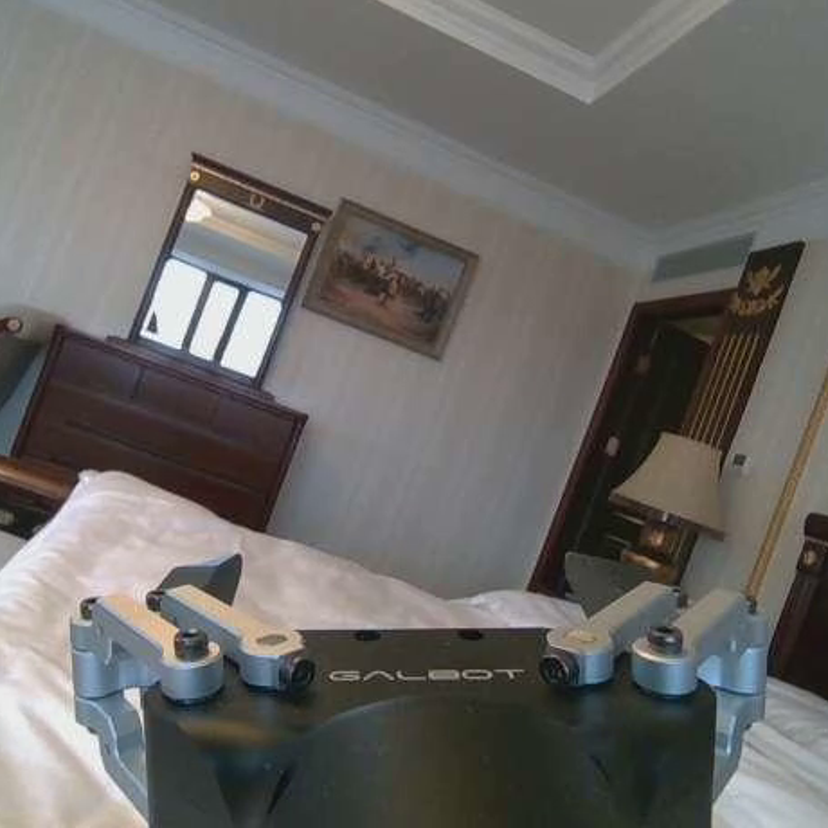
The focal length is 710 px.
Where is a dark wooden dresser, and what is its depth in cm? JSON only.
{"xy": [114, 405], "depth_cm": 311.1}
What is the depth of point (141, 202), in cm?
353.0
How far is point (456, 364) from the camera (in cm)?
388.2
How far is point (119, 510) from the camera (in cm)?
143.0
